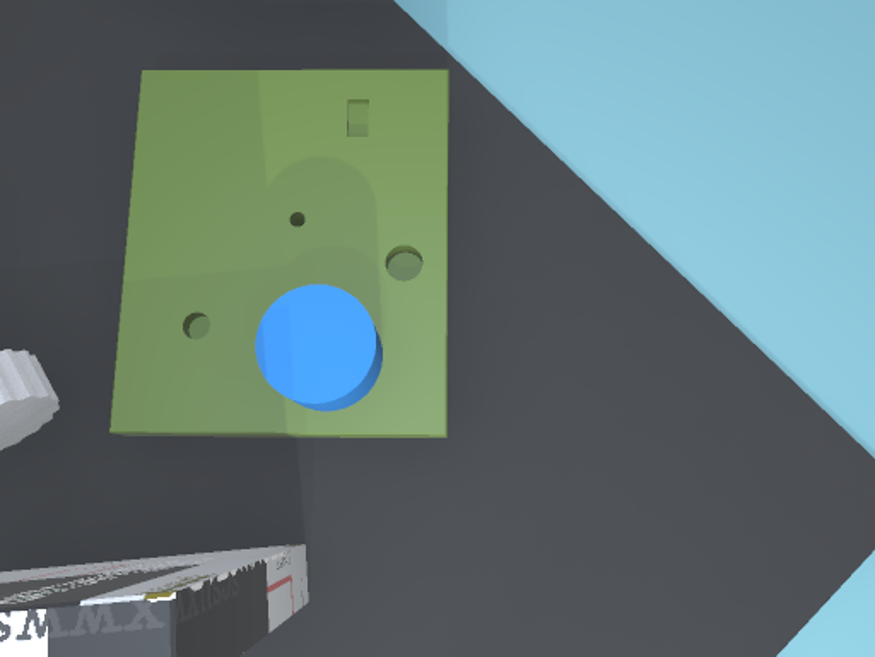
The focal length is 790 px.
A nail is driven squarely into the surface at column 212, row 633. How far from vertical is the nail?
90 deg

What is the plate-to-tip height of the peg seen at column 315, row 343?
2.6 cm

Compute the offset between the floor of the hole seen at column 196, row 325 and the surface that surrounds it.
0.7 cm

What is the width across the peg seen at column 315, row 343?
3.9 cm

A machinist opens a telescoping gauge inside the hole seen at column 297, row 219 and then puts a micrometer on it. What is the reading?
0.6 cm

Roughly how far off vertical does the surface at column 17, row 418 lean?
0 deg

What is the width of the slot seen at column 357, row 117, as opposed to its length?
0.8 cm

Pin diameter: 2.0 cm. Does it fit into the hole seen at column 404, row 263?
no

